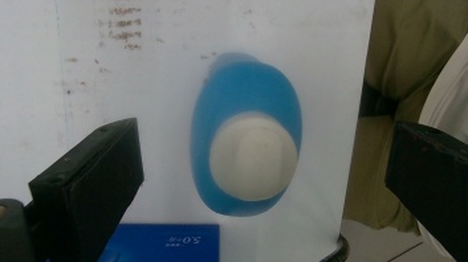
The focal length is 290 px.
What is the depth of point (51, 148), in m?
0.291
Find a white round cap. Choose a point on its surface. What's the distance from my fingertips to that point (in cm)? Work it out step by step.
Where the fingertips would meet: at (259, 132), depth: about 11.4 cm
White round cap: at (252, 155), depth: about 9.6 cm
Forward = object depth - fingertip depth = 9.6 - 11.4 = -1.8 cm
Right of the fingertips: about -0.4 cm
Down from the fingertips: about 0.7 cm
Total distance = sqrt(forward^2 + right^2 + down^2) = sqrt((-1.8)^2 + (-0.4)^2 + 0.7^2) = 2.0 cm
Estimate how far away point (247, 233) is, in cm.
32.4
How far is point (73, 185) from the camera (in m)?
0.062
